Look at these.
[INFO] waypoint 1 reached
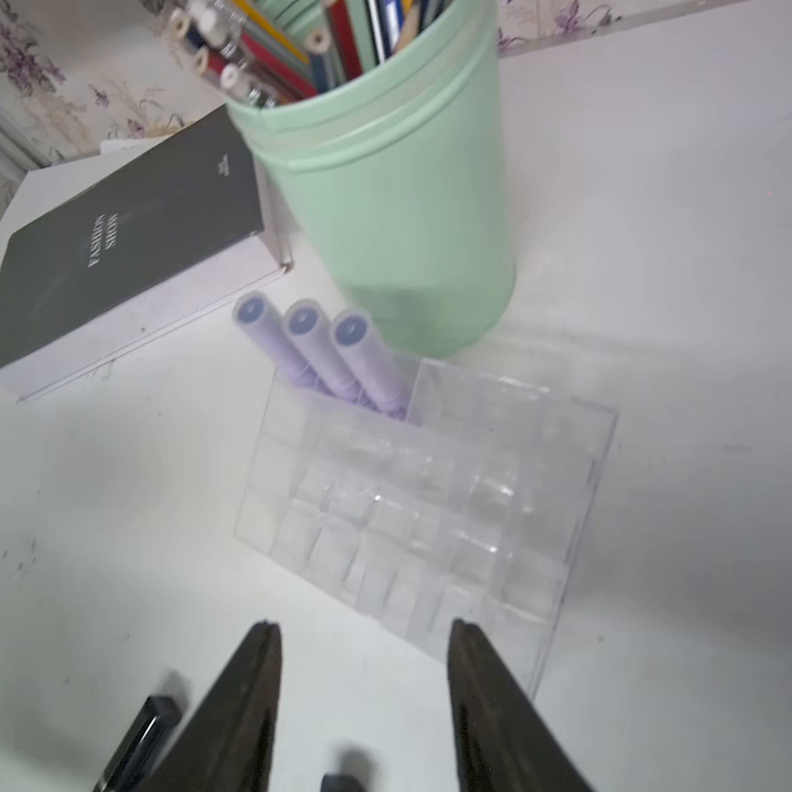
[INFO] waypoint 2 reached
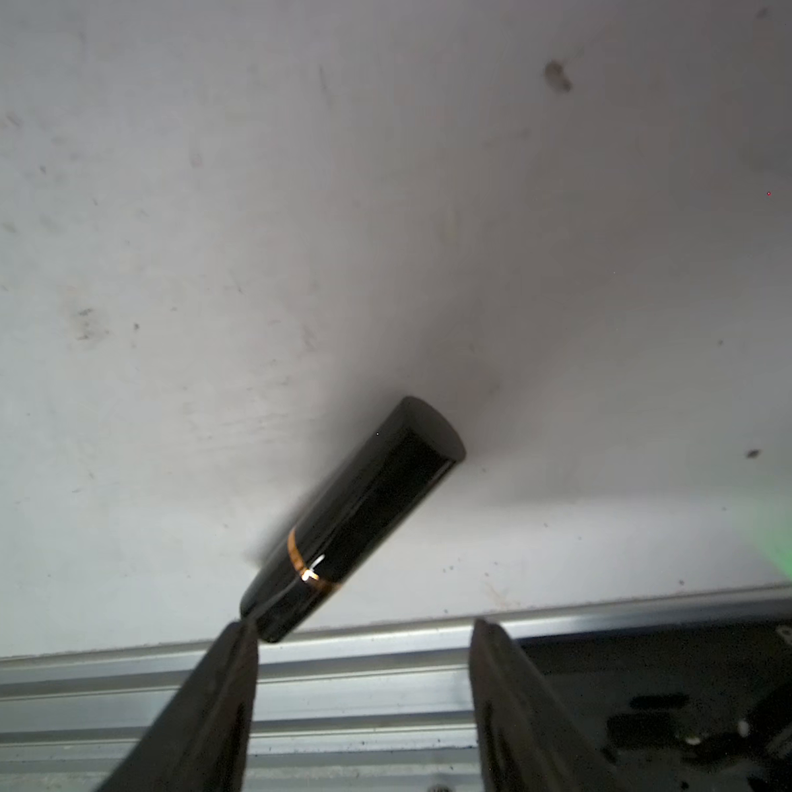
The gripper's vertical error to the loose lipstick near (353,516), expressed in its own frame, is 15 mm up.
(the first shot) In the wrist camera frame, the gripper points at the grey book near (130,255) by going up.
